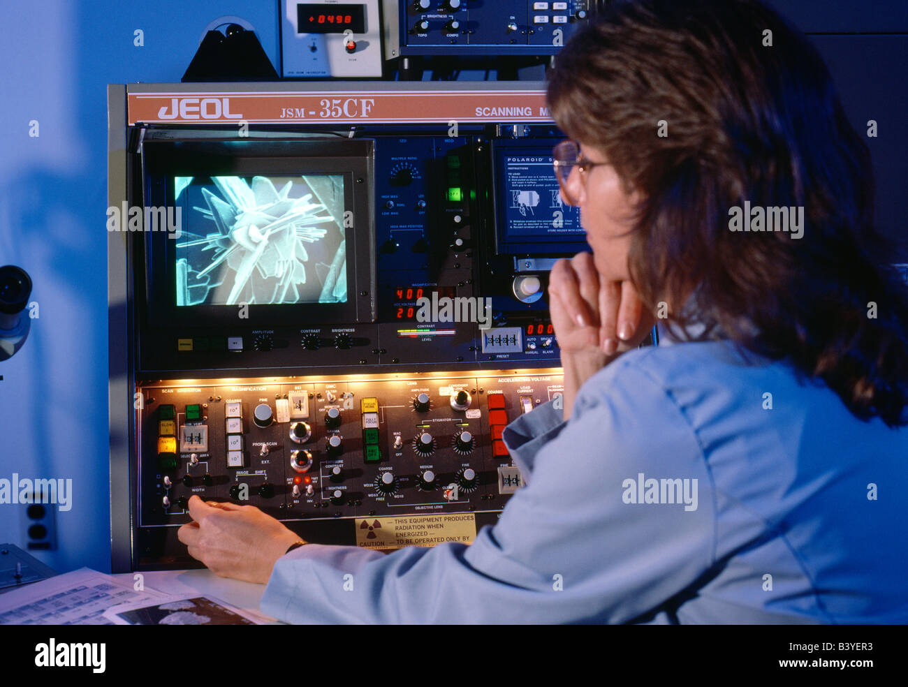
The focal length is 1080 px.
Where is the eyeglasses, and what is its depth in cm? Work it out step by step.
Location: (568, 165)
Edge pixels: (568, 139), (572, 204)
Size in pixels = √((572 - 568)² + (204 - 139)²) = 65 px
Actual size ≈ 5.1 cm
Depth = focal length · actual size / size in pixels = 1080 · 5.1 / 65 = 84.7 cm
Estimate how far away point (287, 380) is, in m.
1.07
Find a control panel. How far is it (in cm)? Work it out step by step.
Location: (332, 450)
Edge pixels: (142, 465), (560, 392)
Size in pixels = √((560 - 142)² + (465 - 392)²) = 424 px
Actual size ≈ 41.1 cm
Depth = focal length · actual size / size in pixels = 1080 · 41.1 / 424 = 104.7 cm
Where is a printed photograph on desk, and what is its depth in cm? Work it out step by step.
Location: (179, 613)
Edge pixels: (106, 613), (262, 622)
Size in pixels = √((262 - 106)² + (622 - 613)²) = 156 px
Actual size ≈ 12.0 cm
Depth = focal length · actual size / size in pixels = 1080 · 12.0 / 156 = 83.1 cm
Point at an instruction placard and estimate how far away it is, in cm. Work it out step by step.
Location: (414, 530)
Edge pixels: (356, 533), (475, 527)
Size in pixels = √((475 - 356)² + (533 - 527)²) = 119 px
Actual size ≈ 11.5 cm
Depth = focal length · actual size / size in pixels = 1080 · 11.5 / 119 = 104.4 cm
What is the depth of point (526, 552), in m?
0.69
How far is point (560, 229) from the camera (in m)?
1.10
